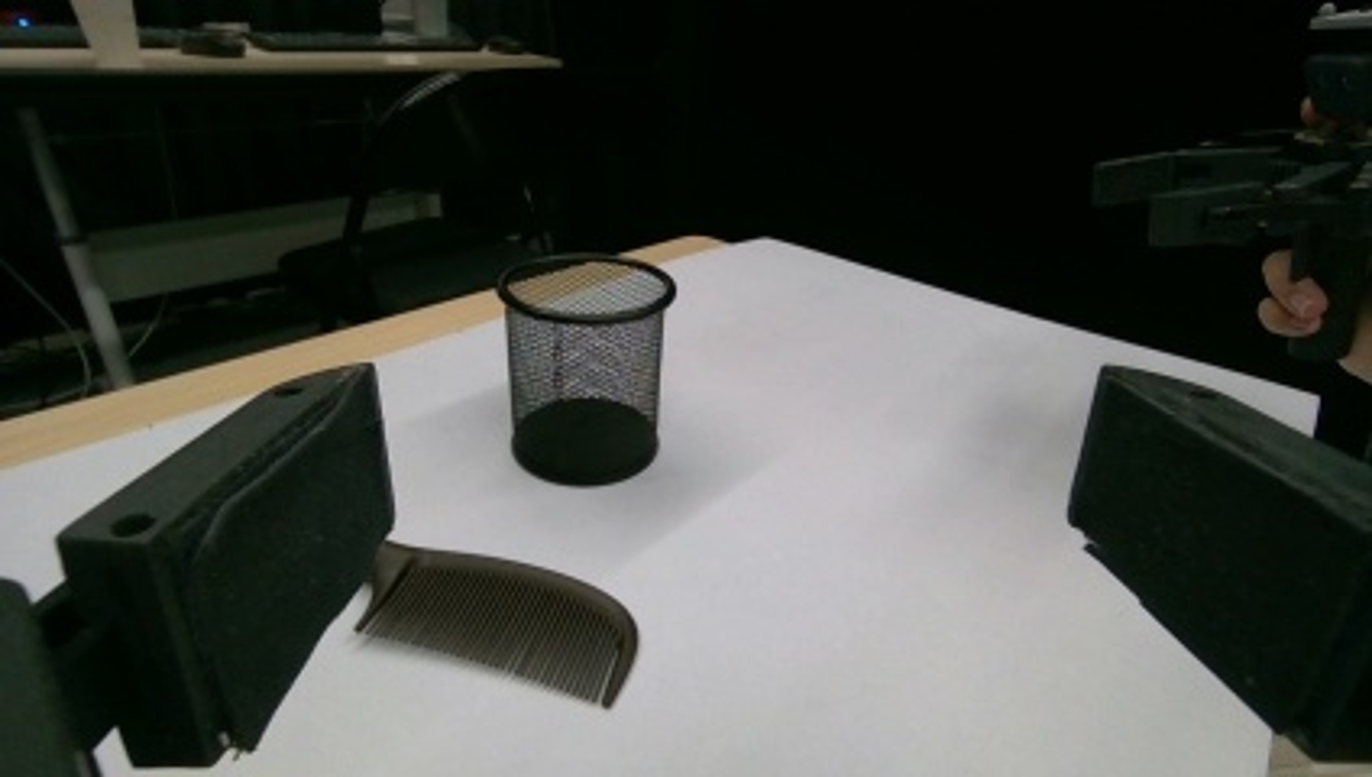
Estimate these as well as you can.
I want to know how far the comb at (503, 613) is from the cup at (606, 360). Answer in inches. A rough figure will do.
5 in
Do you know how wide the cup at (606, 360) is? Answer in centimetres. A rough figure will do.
8 cm
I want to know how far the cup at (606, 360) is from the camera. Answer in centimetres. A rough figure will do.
34 cm
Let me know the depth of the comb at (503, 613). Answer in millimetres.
285 mm
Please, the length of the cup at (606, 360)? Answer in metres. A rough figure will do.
0.13 m
